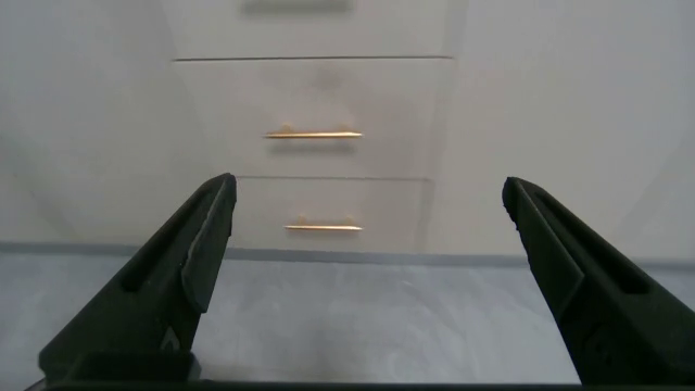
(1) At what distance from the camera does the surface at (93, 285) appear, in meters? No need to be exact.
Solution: Around 0.87 meters.
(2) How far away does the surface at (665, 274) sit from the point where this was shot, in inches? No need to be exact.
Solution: Around 32 inches.
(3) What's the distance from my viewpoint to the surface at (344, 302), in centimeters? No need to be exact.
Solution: Around 80 centimeters.
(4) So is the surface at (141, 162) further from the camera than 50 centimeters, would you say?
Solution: Yes.
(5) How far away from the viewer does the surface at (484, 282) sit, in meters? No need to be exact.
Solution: Around 0.82 meters.
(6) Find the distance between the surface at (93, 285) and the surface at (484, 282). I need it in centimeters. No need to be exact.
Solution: Around 94 centimeters.
